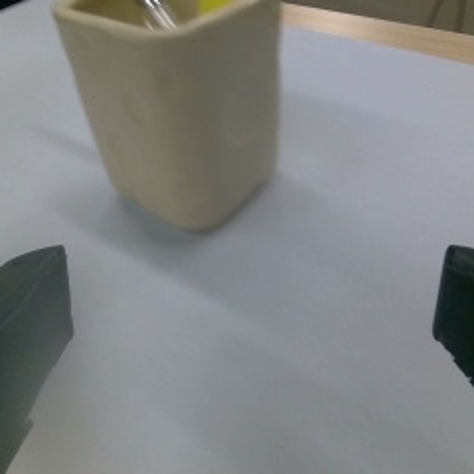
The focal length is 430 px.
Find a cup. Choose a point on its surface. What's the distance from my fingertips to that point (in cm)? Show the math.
Where the fingertips would meet: pixel (248, 269), depth ≈ 11.2 cm
Cup: pixel (178, 83), depth ≈ 16.1 cm
Forward = object depth - fingertip depth = 16.1 - 11.2 = 4.9 cm
Right of the fingertips ≈ -2.2 cm
Down from the fingertips ≈ -6.6 cm
Straight-line distance = sqrt(forward^2 + right^2 + down^2) = sqrt(4.9^2 + (-2.2)^2 + (-6.6)^2) = 8.5 cm
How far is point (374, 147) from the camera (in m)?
0.267
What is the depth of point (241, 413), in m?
0.166
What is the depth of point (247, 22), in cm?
16.8
